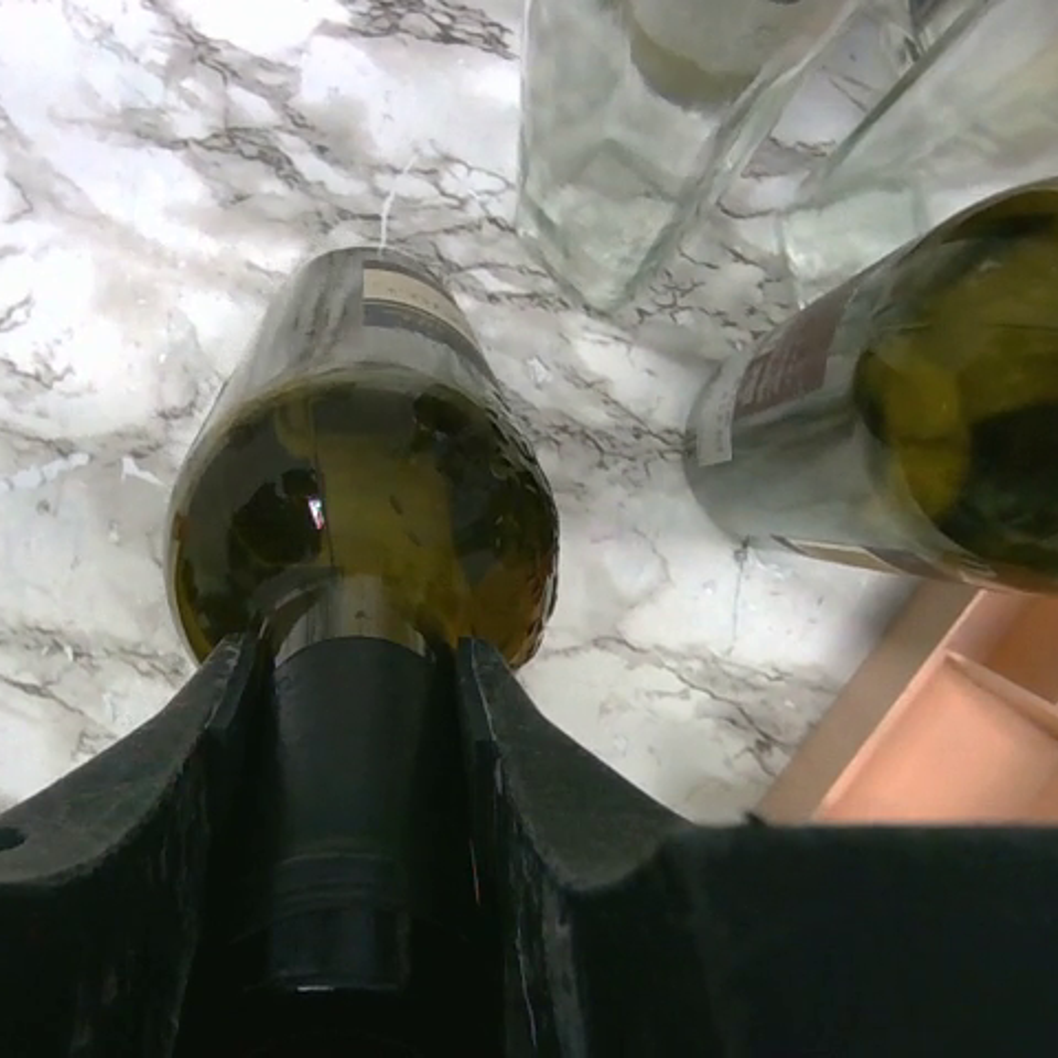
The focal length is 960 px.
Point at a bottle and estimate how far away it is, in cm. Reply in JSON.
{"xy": [1030, 417], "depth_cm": 14.9}
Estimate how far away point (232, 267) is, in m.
0.36
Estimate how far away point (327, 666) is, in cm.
12.4
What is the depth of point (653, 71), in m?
0.19
